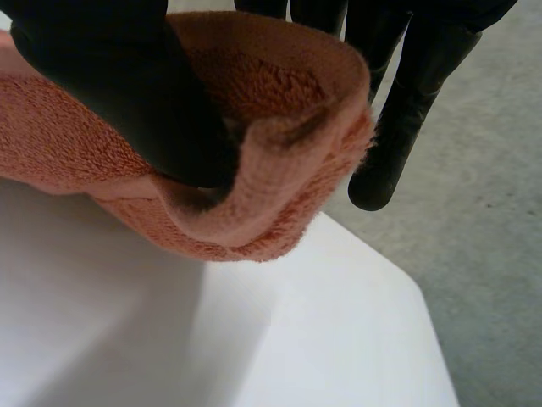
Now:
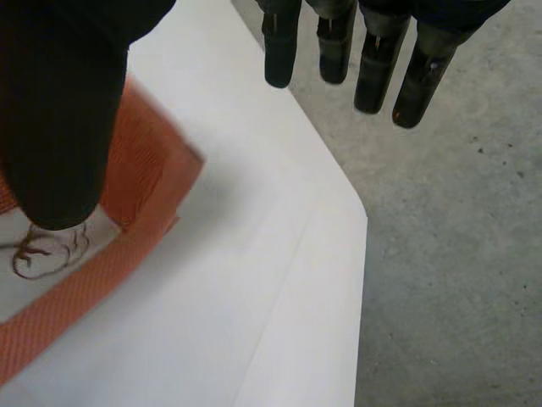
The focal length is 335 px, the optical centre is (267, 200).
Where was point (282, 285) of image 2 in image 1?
[381, 374]
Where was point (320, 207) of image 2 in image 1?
[380, 297]
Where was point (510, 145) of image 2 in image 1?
[510, 194]
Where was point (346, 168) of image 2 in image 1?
[386, 252]
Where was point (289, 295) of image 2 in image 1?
[389, 380]
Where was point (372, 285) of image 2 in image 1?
[451, 348]
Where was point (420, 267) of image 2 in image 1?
[487, 317]
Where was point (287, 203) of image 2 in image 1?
[356, 305]
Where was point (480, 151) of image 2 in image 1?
[488, 206]
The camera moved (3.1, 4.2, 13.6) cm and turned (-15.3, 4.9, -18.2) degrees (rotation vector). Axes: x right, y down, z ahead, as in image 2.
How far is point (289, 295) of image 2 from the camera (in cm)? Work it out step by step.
In image 1: (389, 380)
Lens distortion: small
Corrected for the turn = (389, 380) rotated by (15.3, -4.9, 18.2) degrees = (306, 296)
Parallax in x = 306 - 289 = 17 px
Pixels from centre = 306 - 267 = 39 px
Depth = (focal length * move right - pixels from centre * move ahead) / parallax = (335 * 3.1 - 39 * 13.6) / 17 = (1038.5 - 530.4) / 17 = 508.1 / 17 = 29.9 cm
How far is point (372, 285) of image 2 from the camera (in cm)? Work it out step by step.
In image 1: (451, 348)
Lens distortion: small
Corrected for the turn = (451, 348) rotated by (15.3, -4.9, 18.2) degrees = (366, 287)
Parallax in x = 366 - 372 = -6 px, too small to triangulate
Depth by eye ≈ 71.8 cm
